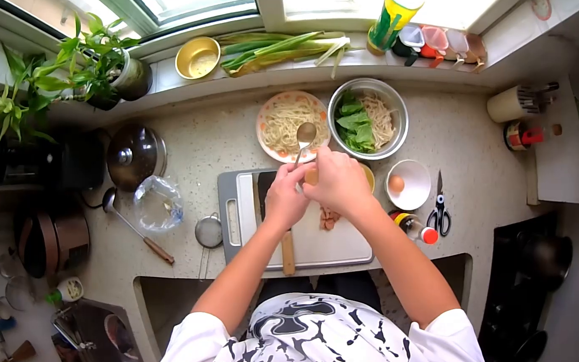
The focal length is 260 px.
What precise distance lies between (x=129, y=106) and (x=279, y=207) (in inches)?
23.63

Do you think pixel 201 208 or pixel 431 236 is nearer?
pixel 431 236

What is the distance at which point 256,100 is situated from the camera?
0.731 m

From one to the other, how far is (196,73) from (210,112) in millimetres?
165

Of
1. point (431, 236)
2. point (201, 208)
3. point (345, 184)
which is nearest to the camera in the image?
point (345, 184)

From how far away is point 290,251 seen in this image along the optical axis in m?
0.690

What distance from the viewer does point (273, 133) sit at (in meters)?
0.692

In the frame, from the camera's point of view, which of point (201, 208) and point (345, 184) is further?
point (201, 208)

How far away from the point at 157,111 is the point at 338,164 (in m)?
0.625

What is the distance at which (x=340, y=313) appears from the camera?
1.360ft

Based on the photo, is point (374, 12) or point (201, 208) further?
point (201, 208)

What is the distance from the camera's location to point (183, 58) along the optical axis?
57.3 centimetres

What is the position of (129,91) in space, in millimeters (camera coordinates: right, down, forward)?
(-416, -237, 554)

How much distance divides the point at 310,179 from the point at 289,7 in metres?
0.428

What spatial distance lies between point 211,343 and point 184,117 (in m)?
0.650

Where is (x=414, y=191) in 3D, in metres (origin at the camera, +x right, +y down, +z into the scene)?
(0.348, 0.028, 0.666)

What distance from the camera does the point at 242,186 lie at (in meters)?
0.725

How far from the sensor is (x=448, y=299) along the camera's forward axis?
31.8 cm

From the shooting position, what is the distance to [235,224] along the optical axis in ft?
2.400

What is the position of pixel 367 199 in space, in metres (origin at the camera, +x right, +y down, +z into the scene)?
(0.118, 0.028, 0.379)

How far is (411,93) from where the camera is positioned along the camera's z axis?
2.322 ft

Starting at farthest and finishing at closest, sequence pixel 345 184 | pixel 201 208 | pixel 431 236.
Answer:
pixel 201 208 → pixel 431 236 → pixel 345 184

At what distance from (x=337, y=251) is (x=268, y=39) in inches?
23.44
